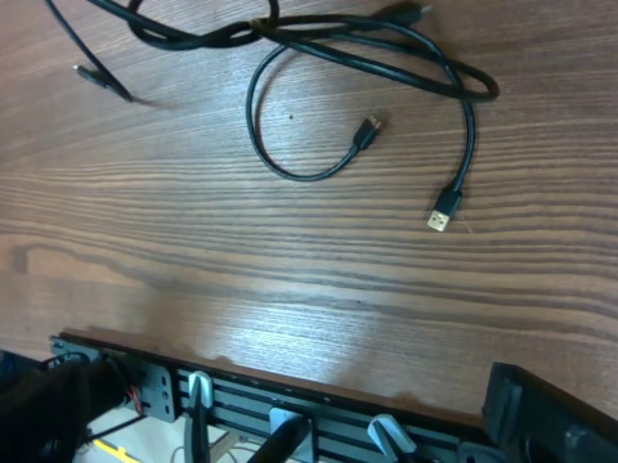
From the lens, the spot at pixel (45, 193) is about 55.2 centimetres away.
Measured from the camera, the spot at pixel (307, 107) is 35.6 centimetres away.
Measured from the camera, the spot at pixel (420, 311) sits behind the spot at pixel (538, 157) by 5.5 centimetres.
